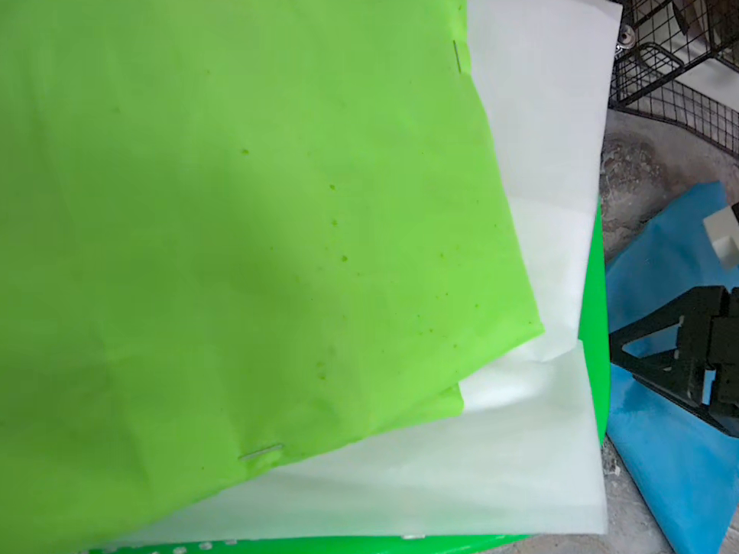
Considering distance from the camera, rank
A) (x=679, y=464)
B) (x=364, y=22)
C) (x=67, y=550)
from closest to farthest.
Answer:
(x=67, y=550) → (x=364, y=22) → (x=679, y=464)

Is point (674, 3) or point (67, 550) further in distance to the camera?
point (674, 3)

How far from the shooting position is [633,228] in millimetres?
382

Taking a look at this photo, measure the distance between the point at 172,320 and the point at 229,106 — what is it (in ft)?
0.181

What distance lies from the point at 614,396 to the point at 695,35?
0.266m

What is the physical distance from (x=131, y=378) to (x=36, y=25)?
0.260 ft

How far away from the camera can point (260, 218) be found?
0.501 ft

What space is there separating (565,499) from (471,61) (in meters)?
0.170

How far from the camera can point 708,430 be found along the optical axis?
1.135ft

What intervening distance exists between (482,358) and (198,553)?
0.344 feet

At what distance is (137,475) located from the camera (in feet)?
0.459

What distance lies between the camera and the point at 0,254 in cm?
13.5

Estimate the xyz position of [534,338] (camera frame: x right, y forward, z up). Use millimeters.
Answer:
(69, 202, -24)

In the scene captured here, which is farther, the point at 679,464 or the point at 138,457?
the point at 679,464

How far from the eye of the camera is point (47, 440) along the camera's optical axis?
13.4cm

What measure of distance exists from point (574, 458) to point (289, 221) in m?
0.141

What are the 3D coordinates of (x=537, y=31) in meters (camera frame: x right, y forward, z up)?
(0.075, 0.219, 0.101)

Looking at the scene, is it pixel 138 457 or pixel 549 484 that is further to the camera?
pixel 549 484

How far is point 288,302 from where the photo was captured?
6.06 inches

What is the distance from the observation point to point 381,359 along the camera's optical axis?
0.535ft

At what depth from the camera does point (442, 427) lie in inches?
7.39

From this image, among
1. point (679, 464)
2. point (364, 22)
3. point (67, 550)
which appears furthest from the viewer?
point (679, 464)

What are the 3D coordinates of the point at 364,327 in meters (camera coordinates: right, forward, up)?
(0.000, 0.161, -0.015)
